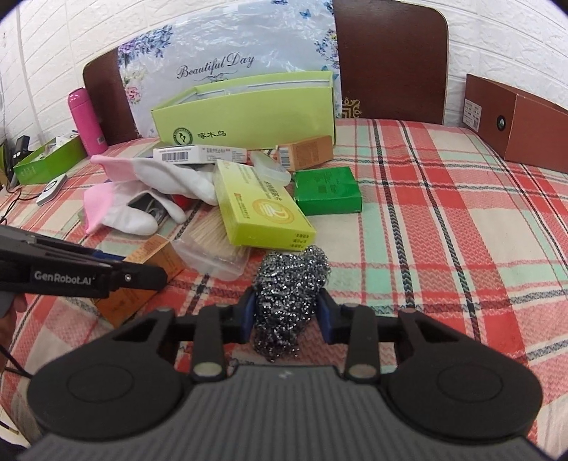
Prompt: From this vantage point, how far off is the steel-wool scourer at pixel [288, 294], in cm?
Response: 12.9 cm.

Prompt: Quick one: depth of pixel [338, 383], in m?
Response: 0.053 m.

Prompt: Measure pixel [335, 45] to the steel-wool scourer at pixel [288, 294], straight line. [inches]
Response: 17.8 in.

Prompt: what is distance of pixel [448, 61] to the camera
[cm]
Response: 34.5 cm.

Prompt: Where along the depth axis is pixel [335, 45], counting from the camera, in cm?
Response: 38.1 cm.

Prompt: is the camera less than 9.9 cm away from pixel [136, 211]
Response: No.

